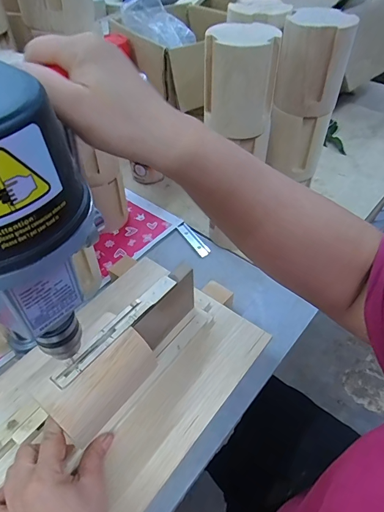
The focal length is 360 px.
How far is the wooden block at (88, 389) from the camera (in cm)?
33.1
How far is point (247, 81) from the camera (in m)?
0.372
